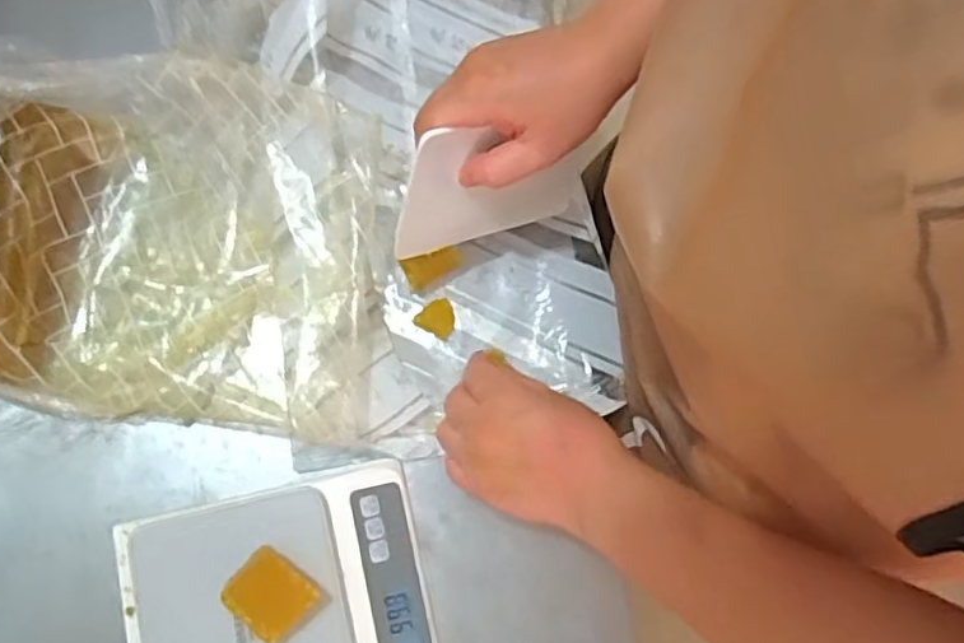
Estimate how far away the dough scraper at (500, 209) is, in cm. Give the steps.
Endpoints: (397, 228), (579, 175)
Physical span ~ 12.1 cm
Apparent span = sqrt((579 - 397)**2 + (228 - 175)**2) = 190 px
Focal length ~ 770 px
Distance from the camera = focal length * physical span / apparent span = 770 * 12.1 / 190 = 49.0 cm
